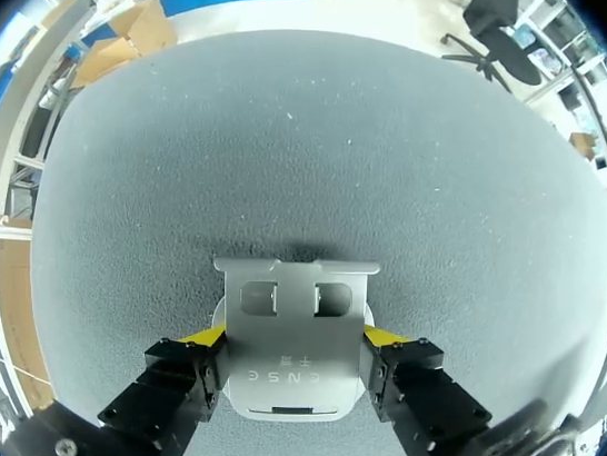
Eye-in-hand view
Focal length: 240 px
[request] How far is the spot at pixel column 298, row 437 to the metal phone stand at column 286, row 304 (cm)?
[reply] Best guess: 9.7 centimeters.
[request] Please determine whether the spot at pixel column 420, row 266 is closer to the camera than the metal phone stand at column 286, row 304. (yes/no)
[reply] No
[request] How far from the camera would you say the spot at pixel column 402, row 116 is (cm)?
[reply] Approximately 12.3 centimeters.
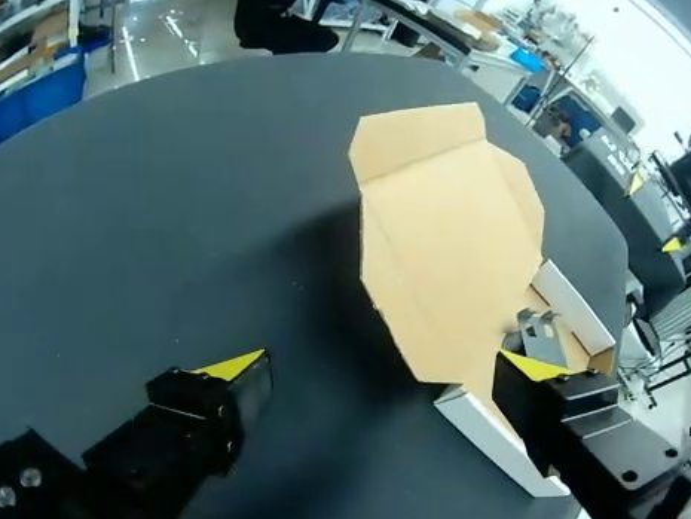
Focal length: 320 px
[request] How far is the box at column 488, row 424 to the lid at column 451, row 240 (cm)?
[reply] Best guess: 13.5 centimeters.
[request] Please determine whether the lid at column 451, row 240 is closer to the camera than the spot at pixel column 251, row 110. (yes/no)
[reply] Yes
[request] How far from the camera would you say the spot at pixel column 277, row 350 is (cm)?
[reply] Approximately 20.4 centimeters.
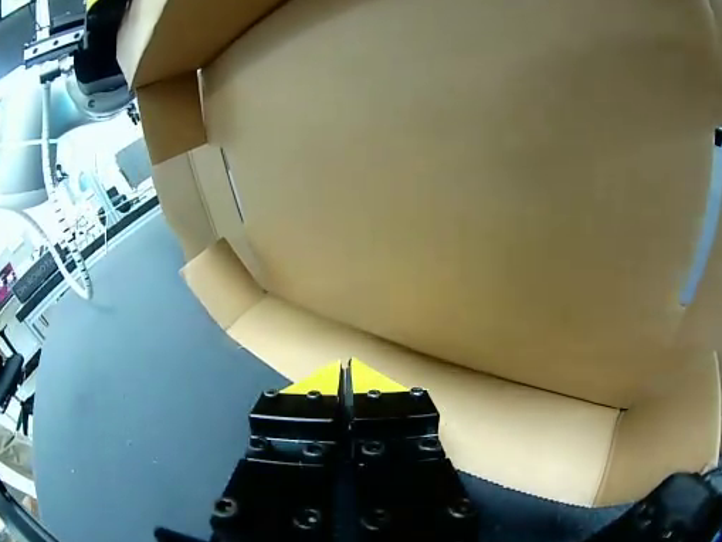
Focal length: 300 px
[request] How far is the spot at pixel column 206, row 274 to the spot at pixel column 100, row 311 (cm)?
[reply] Best guess: 19.9 centimeters.
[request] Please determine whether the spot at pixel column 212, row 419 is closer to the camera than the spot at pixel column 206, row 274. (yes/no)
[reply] Yes
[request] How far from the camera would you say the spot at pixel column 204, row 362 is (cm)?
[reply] Approximately 13.9 centimeters.
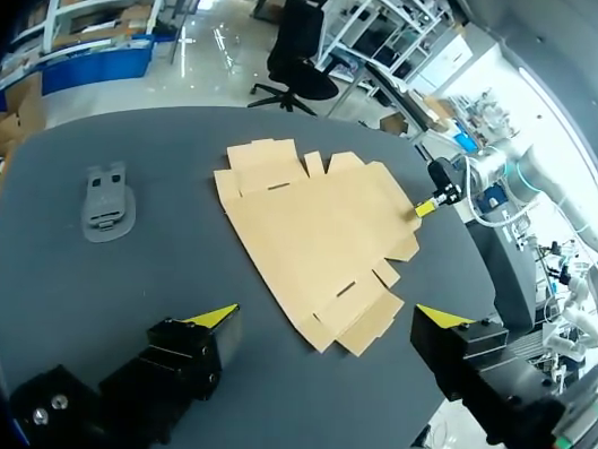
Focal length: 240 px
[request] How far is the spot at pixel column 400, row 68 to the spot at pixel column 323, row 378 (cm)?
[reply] Best guess: 401.6 centimeters.
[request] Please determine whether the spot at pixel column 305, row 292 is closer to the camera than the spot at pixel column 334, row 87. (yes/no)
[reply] Yes
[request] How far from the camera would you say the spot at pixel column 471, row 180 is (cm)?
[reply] Approximately 46.1 centimeters.
